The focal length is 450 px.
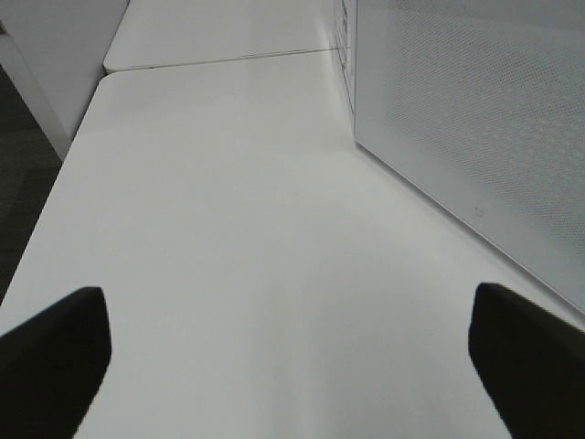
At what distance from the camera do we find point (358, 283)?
1.342 ft

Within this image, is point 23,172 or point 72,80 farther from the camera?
point 23,172

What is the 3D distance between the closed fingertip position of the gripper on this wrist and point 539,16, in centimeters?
25.7

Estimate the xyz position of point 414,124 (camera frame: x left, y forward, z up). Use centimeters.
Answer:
(-11.6, 42.4, 7.0)

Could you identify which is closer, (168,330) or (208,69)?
(168,330)

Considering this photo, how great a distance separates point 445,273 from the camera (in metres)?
0.409

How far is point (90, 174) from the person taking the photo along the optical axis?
542mm

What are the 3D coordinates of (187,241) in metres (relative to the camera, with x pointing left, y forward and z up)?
(0.105, 0.460, -0.043)

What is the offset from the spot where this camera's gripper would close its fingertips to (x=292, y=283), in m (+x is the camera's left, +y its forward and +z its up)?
(-0.002, 0.294, -0.046)

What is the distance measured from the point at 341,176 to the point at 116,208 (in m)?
0.251

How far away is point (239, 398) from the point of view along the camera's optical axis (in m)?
0.352

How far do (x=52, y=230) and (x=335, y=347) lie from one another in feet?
1.067

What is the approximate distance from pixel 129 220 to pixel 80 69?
0.932 feet

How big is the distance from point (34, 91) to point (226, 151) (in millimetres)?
239

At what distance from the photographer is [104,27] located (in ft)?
2.389

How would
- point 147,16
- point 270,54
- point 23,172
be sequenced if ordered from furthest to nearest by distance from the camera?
point 23,172, point 147,16, point 270,54

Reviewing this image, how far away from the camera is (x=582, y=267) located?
1.116 ft

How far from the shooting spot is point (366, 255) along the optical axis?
0.429m

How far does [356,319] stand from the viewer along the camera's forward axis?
0.387m

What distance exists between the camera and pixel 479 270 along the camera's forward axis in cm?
40.8

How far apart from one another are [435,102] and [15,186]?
162.2cm

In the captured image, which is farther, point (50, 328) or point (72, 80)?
point (72, 80)

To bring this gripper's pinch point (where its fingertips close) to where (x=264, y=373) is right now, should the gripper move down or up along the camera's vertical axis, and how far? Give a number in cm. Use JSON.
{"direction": "down", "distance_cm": 10.8}

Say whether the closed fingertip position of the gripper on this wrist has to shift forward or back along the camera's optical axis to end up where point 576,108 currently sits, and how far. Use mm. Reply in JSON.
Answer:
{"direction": "forward", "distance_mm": 161}

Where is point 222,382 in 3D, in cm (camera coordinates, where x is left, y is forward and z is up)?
(5.4, 36.1, -14.6)

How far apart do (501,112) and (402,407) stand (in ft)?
0.751

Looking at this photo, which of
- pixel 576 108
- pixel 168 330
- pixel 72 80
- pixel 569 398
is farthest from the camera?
pixel 72 80
